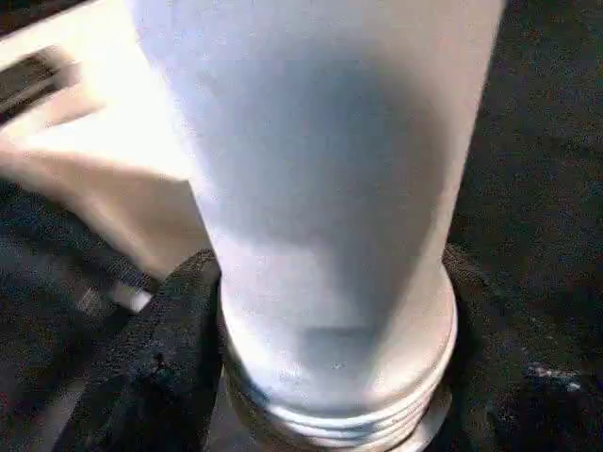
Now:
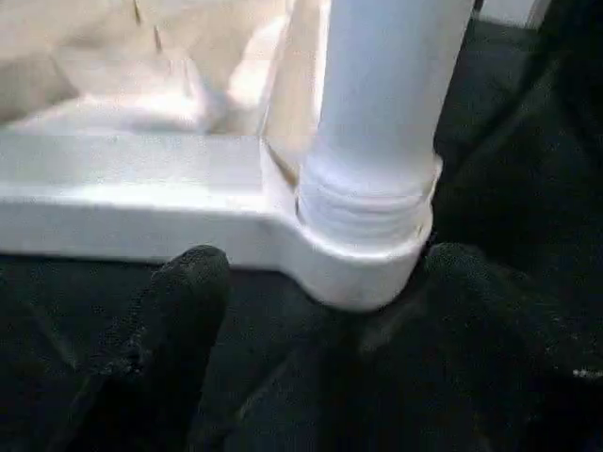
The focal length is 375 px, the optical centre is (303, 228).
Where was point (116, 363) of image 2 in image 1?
on the gripper
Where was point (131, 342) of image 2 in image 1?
on the gripper
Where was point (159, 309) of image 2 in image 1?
on the gripper
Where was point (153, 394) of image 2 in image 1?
on the gripper
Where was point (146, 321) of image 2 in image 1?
on the gripper
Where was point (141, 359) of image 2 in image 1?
on the gripper
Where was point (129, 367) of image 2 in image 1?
on the gripper
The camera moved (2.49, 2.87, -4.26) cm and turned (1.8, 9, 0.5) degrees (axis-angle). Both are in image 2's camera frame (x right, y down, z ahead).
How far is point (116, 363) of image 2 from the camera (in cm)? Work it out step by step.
Match in image 1: it moves with the camera, so can't triangulate
Estimated depth: about 6.0 cm
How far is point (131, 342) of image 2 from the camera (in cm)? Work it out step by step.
Match in image 1: it moves with the camera, so can't triangulate
Estimated depth: about 6.5 cm
